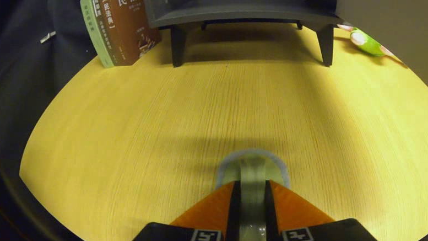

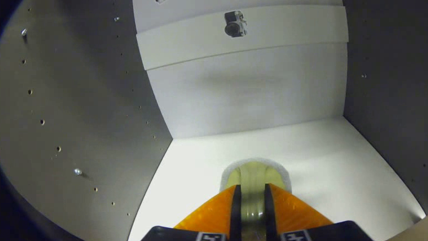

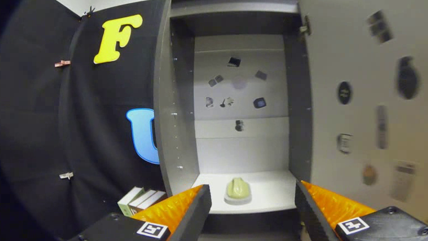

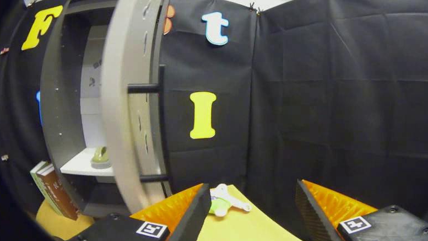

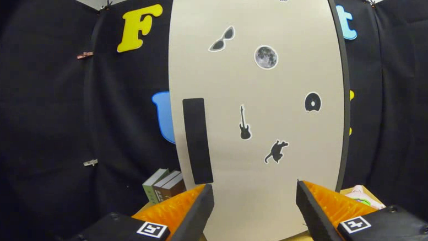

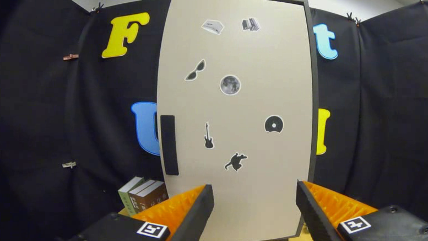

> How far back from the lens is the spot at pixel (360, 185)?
67.5 cm.
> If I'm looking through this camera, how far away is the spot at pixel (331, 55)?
79.5 cm.
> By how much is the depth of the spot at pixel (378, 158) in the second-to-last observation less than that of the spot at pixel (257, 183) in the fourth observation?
35.7 cm.
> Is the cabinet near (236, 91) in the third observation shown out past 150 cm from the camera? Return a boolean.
False
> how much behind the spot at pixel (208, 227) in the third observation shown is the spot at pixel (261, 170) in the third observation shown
11.6 cm.
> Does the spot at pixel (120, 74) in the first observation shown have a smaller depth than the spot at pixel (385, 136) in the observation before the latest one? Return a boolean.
True
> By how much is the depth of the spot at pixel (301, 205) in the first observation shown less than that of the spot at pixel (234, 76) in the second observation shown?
17.4 cm.
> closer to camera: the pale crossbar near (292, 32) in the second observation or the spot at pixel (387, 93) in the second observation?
The spot at pixel (387, 93) in the second observation.
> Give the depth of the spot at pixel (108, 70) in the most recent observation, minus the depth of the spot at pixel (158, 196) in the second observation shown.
69.9 cm.
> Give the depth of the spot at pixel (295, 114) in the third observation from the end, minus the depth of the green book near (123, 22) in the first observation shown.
43.6 cm.
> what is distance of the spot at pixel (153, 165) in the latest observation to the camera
94.7 cm.
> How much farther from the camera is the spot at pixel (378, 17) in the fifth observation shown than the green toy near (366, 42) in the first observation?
21.7 cm.
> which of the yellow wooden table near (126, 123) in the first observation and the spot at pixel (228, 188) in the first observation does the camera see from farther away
The yellow wooden table near (126, 123) in the first observation.
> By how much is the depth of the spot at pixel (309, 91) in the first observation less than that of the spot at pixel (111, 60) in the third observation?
50.5 cm.
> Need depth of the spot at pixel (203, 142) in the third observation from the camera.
67.6 cm.
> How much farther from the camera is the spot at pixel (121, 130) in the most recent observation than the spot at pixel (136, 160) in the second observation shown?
71.7 cm.
